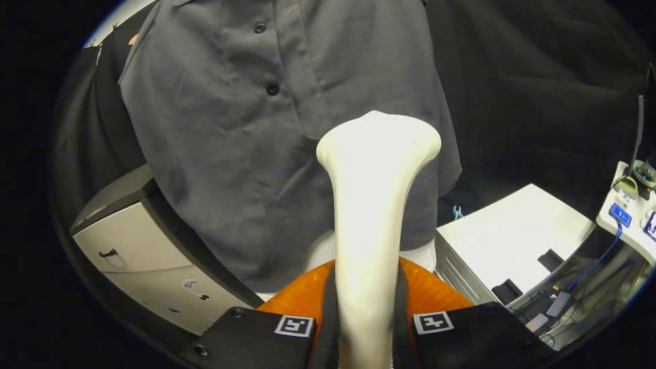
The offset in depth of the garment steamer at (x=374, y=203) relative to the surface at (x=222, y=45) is -72 mm.
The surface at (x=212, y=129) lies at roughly 234 mm from the camera.
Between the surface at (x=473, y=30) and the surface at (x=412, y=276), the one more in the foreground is the surface at (x=412, y=276).
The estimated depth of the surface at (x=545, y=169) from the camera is 671 mm.
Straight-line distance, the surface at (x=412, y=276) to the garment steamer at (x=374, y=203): 54 mm.
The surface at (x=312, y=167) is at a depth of 267 mm.
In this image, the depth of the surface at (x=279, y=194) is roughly 276 mm.
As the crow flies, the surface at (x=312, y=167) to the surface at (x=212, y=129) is 138 mm.
